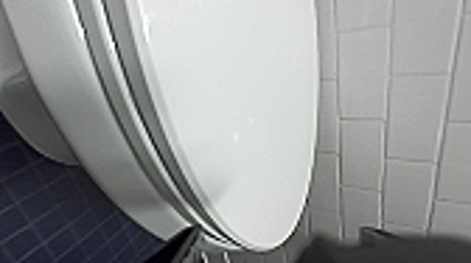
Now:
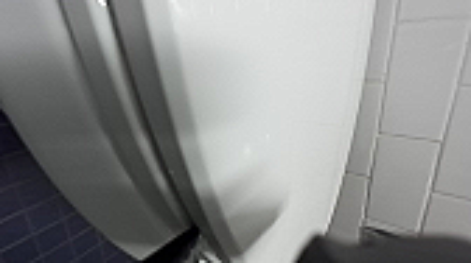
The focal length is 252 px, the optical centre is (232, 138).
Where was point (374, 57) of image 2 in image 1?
[325, 61]
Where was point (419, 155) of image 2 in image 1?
[367, 134]
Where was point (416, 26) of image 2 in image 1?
[353, 36]
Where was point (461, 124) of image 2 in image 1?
[393, 108]
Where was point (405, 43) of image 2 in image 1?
[346, 49]
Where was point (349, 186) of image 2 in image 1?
[320, 163]
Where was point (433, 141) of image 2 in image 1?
[376, 122]
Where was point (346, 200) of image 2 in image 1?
[319, 174]
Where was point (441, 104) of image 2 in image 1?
[378, 95]
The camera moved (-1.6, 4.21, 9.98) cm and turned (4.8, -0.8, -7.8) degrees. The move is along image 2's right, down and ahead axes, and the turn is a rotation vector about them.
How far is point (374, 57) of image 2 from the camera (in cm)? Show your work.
Match in image 1: (325, 61)
Lens distortion: small
Without the rotation = (325, 61) rotated by (-4.8, 0.8, 7.8) degrees = (335, 96)
Parallax in x = 335 - 374 = -39 px
Pixels from centre = 335 - 232 = 103 px
Depth = (focal length · move right - pixels from centre · move ahead) / parallax = (252 · (-1.6) - 103 · 9.98) / (-39) = (-403.2 - 1027.94) / (-39) = -1431.14 / (-39) = 36.7 cm
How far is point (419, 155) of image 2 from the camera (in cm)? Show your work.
Match in image 1: (367, 134)
Lens distortion: small
Without the rotation = (367, 134) rotated by (-4.8, 0.8, 7.8) degrees = (370, 174)
Parallax in x = 370 - 419 = -49 px
Pixels from centre = 370 - 232 = 138 px
Depth = (focal length · move right - pixels from centre · move ahead) / parallax = (252 · (-1.6) - 138 · 9.98) / (-49) = (-403.2 - 1377.24) / (-49) = -1780.44 / (-49) = 36.3 cm
